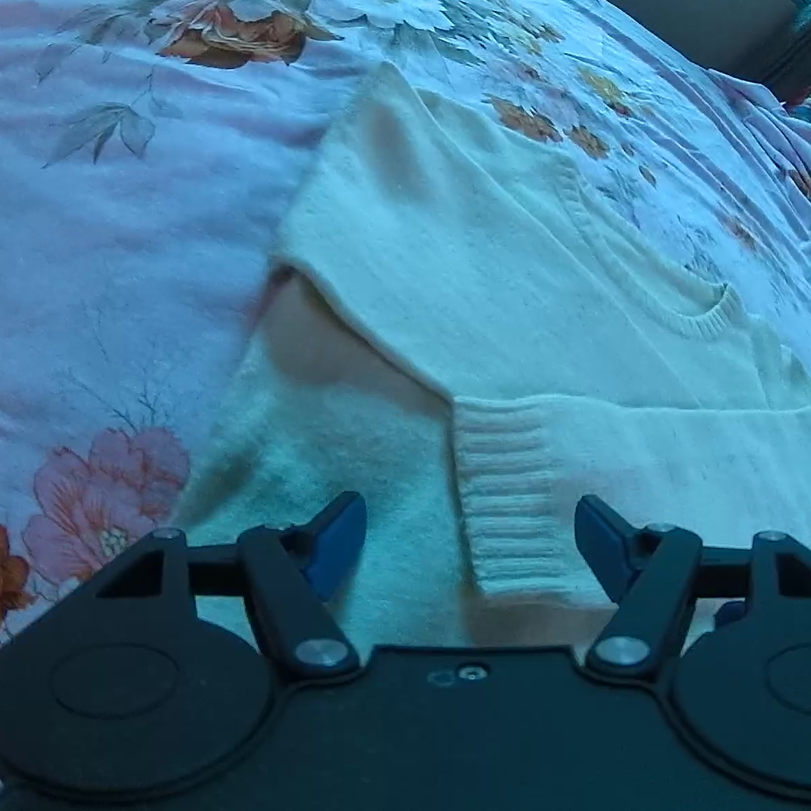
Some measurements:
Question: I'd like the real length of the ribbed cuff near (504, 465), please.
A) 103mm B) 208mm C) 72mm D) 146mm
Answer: C)

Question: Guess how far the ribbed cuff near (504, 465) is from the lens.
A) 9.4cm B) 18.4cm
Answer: B)

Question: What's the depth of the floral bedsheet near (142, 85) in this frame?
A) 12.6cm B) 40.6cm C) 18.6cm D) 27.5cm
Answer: C)

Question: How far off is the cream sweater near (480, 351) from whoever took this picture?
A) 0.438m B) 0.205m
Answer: B)

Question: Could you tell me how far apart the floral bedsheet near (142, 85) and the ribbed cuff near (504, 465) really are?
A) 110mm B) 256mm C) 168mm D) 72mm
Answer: B)

